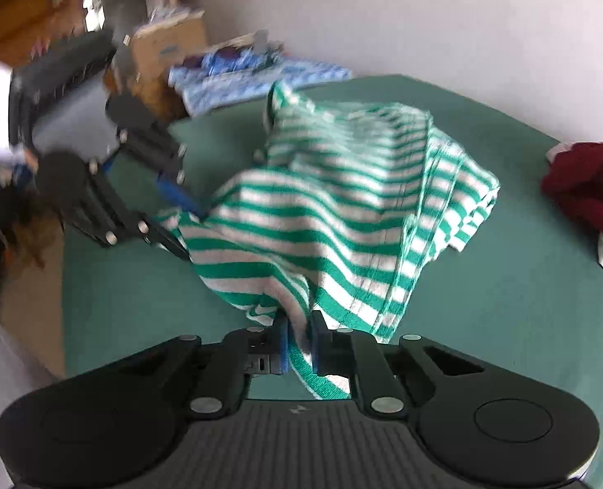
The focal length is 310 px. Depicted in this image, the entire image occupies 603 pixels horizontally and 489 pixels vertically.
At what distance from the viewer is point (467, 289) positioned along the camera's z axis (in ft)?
0.716

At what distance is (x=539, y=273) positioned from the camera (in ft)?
0.709

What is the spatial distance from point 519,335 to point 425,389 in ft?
0.574

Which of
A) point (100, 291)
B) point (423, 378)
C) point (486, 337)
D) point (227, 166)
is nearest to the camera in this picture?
point (423, 378)

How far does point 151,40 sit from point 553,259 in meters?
1.467

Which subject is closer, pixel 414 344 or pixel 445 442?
pixel 445 442

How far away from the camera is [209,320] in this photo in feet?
0.707

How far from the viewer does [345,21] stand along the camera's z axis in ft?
2.376

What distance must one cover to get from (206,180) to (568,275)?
16.31 inches

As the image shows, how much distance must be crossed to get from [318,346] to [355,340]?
0.015 metres

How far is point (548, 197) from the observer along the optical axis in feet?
0.970

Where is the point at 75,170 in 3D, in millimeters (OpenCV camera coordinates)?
(-173, -57, 186)

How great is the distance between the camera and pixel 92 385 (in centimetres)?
5.6

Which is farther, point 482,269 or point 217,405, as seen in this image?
point 482,269

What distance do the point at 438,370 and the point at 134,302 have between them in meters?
0.242

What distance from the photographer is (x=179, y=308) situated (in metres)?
0.224

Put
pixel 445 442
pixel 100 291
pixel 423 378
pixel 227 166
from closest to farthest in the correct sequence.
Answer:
pixel 445 442 → pixel 423 378 → pixel 100 291 → pixel 227 166

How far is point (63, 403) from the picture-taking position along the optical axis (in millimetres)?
47

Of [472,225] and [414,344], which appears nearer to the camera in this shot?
[414,344]

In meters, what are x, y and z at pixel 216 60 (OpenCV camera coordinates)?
(-0.282, -0.614, 0.871)

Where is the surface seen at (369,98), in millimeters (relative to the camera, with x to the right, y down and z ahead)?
(139, -302, 580)

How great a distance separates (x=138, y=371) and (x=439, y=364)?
8.1 centimetres

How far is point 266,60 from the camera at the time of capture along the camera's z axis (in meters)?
0.850
